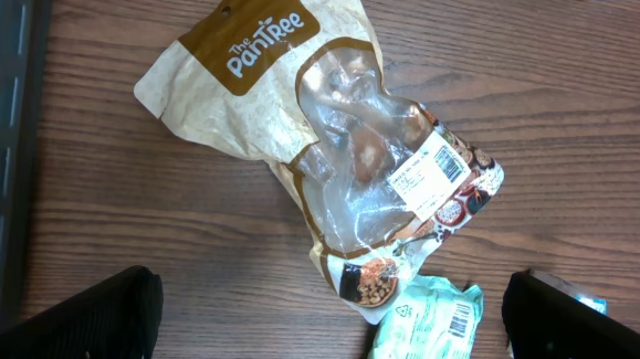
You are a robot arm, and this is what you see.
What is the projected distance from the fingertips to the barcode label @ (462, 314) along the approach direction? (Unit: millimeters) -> 117 mm.
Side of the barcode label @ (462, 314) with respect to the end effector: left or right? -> Right.
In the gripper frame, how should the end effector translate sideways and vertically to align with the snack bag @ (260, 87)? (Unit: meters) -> 0.038 m to the left, then 0.021 m up.
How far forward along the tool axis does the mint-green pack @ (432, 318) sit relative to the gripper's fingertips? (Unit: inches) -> 4.4 in.
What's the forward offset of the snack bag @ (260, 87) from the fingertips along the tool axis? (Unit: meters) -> 0.126 m.
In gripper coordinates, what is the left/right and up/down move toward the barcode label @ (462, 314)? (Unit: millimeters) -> 99 mm to the right, then 146 mm down.
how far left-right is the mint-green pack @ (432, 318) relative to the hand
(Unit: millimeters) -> 75 mm to the right.
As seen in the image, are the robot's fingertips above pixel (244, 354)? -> Yes.
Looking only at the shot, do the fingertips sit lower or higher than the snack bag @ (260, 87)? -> Lower.
